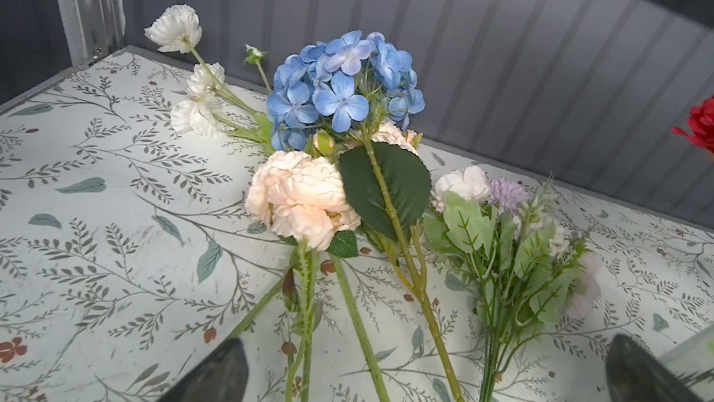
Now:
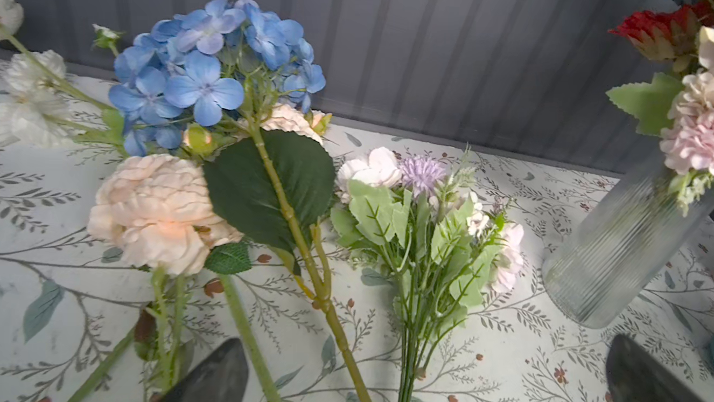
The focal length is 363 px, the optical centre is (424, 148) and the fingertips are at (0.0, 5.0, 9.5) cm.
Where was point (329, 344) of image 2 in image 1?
[418, 333]
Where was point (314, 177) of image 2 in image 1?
[413, 186]
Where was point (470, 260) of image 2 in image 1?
[550, 278]
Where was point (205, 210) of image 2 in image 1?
[339, 198]
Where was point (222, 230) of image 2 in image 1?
[347, 217]
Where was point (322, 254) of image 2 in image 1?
[419, 252]
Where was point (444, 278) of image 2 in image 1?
[524, 292]
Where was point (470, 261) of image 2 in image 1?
[550, 279]
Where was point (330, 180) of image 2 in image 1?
[427, 190]
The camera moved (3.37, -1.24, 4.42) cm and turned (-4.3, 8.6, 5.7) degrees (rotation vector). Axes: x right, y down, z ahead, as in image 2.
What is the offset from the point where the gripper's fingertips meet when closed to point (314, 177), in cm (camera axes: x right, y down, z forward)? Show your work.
Same point in image 1: (413, 186)
Lens distortion: small
Corrected for the turn = (413, 186) rotated by (4.3, -8.6, -5.7) degrees = (361, 163)
Parallax in x = 361 − 314 = 47 px
Pixels from centre = 361 − 424 = -63 px
Depth = (focal length × move right − pixels from centre × move ahead) / parallax = (363 × 3.37 − (-63) × 4.42) / 47 = (1223.31 − (-278.46)) / 47 = 1501.77 / 47 = 32.0 cm
Right of the camera ≈ -9.7 cm
Down from the camera ≈ 2.4 cm
From the fingertips = (right, down, depth) − fingertips = (-9.7, 2.4, 32.0) − (0.0, 5.0, 9.5) = (-9.7, -2.6, 22.5) cm
Would closing now pinch that exact spot? no
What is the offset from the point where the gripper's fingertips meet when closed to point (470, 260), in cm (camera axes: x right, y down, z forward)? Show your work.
Same point in image 1: (550, 278)
Lens distortion: small
Corrected for the turn = (550, 278) rotated by (4.3, -8.6, -5.7) degrees = (500, 234)
Parallax in x = 500 − 470 = 30 px
Pixels from centre = 500 − 424 = 76 px
Depth = (focal length × move right − pixels from centre × move ahead) / parallax = (363 × 3.37 − 76 × 4.42) / 30 = (1223.31 − 335.92) / 30 = 887.39 / 30 = 29.6 cm
Right of the camera ≈ 3.8 cm
Down from the camera ≈ 8.5 cm
From the fingertips = (right, down, depth) − fingertips = (3.8, 8.5, 29.6) − (0.0, 5.0, 9.5) = (3.8, 3.5, 20.1) cm
Would closing now pinch that exact spot? no
